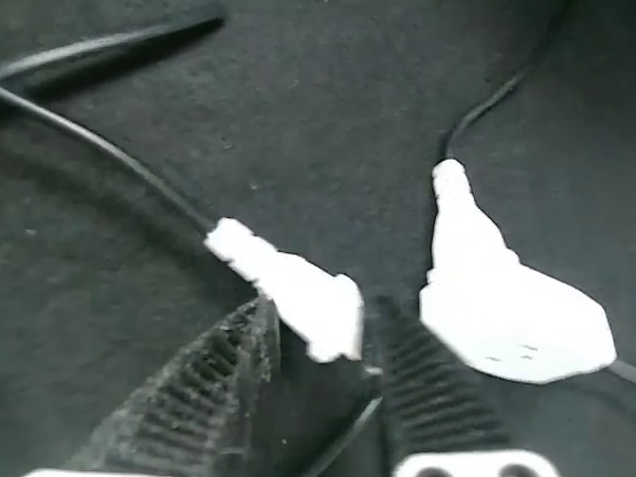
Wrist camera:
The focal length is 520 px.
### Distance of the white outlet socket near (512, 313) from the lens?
About 131 mm.

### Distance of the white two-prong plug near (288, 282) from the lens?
About 122 mm.

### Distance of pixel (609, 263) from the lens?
About 190 mm.

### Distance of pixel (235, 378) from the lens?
About 98 mm.

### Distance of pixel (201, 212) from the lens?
About 128 mm.

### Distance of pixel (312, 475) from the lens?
About 126 mm.

